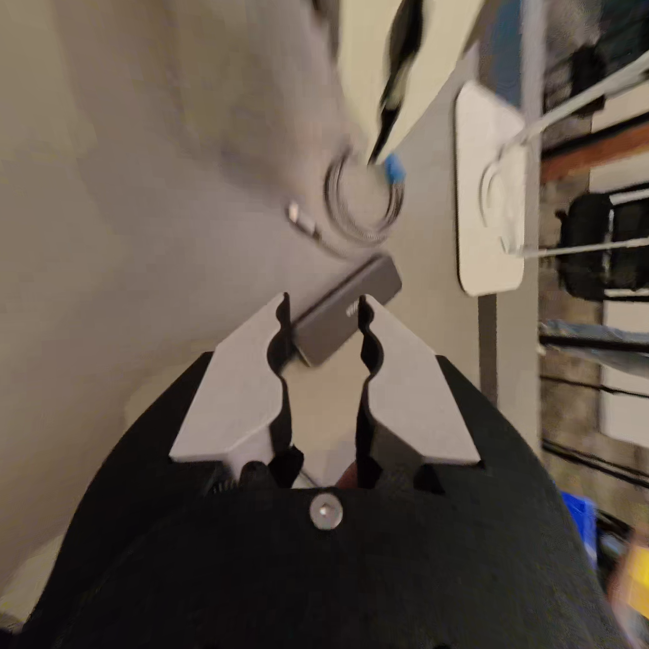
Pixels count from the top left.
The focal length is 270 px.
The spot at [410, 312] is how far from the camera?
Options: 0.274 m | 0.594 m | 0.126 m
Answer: 0.274 m
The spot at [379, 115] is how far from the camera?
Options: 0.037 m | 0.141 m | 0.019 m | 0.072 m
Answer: 0.141 m
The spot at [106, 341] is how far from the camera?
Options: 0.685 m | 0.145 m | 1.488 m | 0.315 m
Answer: 0.145 m
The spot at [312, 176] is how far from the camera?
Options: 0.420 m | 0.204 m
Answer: 0.204 m
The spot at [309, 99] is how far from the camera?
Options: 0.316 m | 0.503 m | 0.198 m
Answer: 0.198 m
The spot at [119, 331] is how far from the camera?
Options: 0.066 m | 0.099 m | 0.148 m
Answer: 0.148 m
